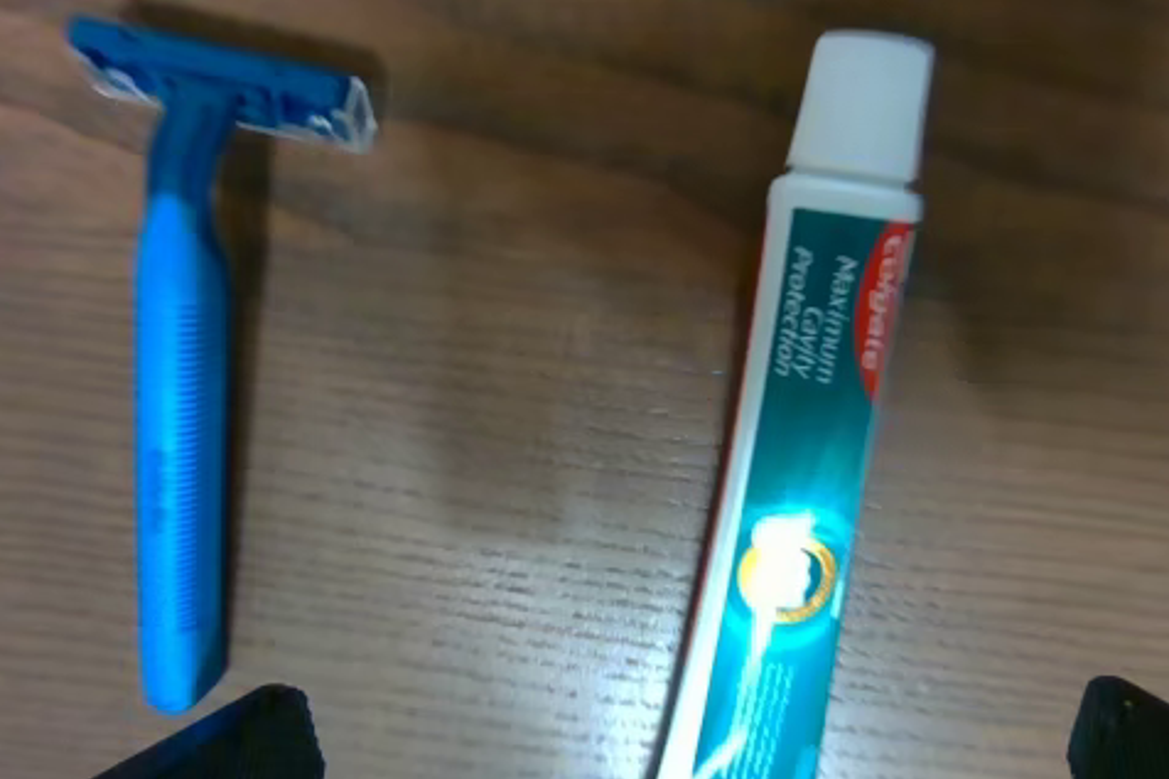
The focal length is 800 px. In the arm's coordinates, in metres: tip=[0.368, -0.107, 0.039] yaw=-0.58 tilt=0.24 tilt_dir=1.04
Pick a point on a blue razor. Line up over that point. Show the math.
Blue razor: at (217, 87)
Going straight down, the gripper lands at: (673, 576)
Offset right in the image ≈ -0.067 m
Offset up in the image ≈ 0.079 m
Image right, in the arm's axes = (cos(yaw), sin(yaw)) = (cos(-0.58), sin(-0.58)) = (0.836, -0.548)
Image up, in the arm's axes = (-sin(yaw), cos(yaw)) = (0.548, 0.836)
Move = offset right * image right + offset up * image up = -0.067 * (0.836, -0.548) + 0.079 * (0.548, 0.836) = (-0.013, 0.103) m
New position = tip + move = (0.368, -0.107) + (-0.013, 0.103) = (0.355, -0.004) m
Distance to move = sqrt((-0.013)^2 + 0.103^2) = 0.104 m
Lined up before the move (within 0.02 m)? 0.104 >= 0.02, so no
